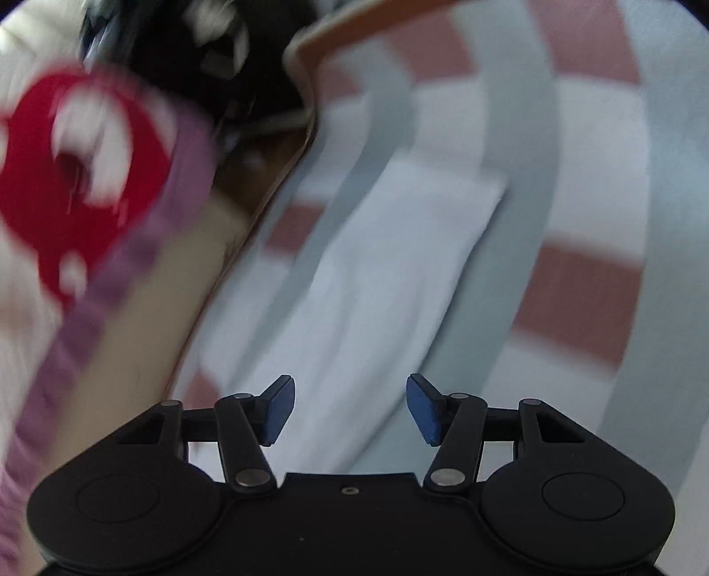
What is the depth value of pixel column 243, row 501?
5.1 centimeters
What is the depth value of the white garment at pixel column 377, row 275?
23.8 centimeters
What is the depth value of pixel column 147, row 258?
32.2 centimeters
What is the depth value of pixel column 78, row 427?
30.7 centimeters
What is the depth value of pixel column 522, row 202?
21.3 centimeters
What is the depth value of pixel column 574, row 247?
18.1 centimeters
